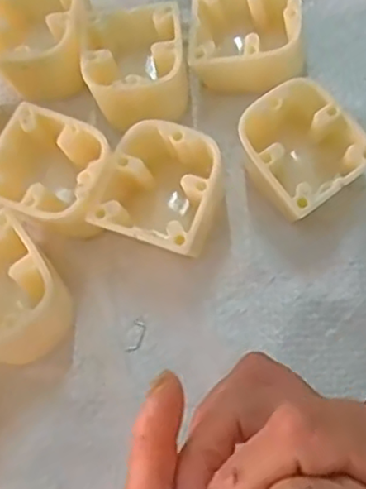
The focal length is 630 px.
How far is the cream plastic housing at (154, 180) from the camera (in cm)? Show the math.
Opposite edges: (185, 126), (142, 241)
Real size ≈ 5.8 cm
Size in the image = √((185 − 142)² + (241 − 126)²) = 123 px
Distance from the camera = focal length × real size ÷ size in the image = 630 × 5.8 ÷ 123 = 29.7 cm
